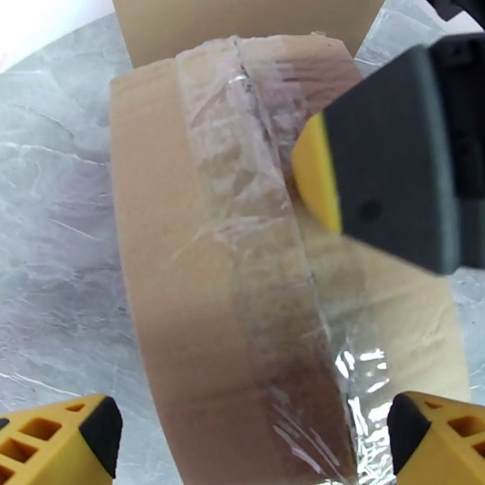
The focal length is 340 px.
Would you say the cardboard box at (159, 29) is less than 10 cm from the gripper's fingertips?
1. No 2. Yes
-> 1
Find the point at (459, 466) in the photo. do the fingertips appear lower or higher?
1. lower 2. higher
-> 2
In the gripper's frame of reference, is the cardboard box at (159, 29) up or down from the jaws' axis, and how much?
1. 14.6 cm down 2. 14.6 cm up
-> 2
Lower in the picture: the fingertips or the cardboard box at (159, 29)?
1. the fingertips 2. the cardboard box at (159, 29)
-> 1
